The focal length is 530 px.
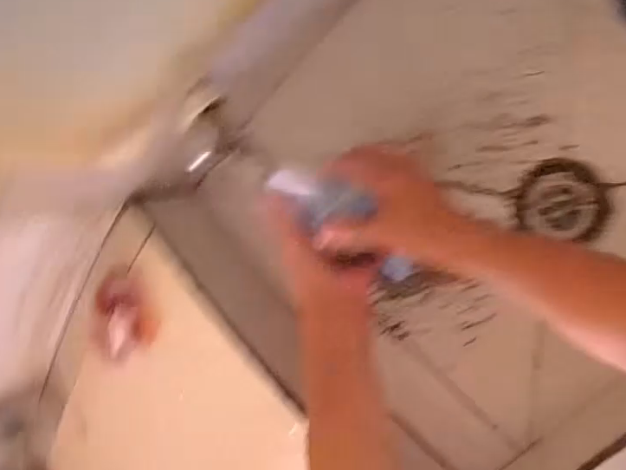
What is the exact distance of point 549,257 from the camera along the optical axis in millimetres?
330

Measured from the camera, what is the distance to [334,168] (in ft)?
1.53

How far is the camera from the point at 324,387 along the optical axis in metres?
0.41

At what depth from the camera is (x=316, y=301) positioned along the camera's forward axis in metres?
0.44

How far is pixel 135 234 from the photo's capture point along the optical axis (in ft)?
2.01

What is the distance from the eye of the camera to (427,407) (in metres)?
0.62

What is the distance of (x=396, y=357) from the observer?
2.069ft

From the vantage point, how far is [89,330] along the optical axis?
659mm

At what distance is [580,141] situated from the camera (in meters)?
0.52
